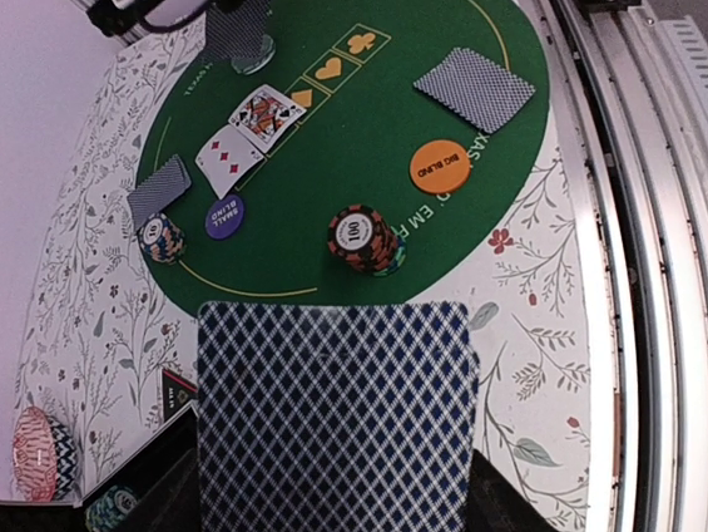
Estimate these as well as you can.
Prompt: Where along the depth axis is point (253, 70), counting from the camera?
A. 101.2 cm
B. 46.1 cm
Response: B.

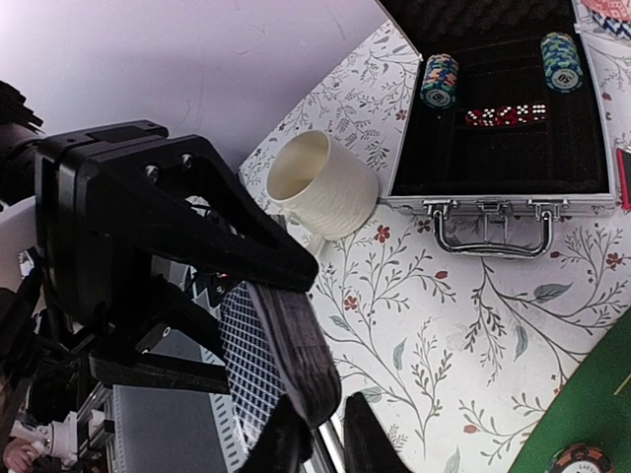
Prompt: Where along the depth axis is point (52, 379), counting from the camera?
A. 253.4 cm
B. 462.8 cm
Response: A.

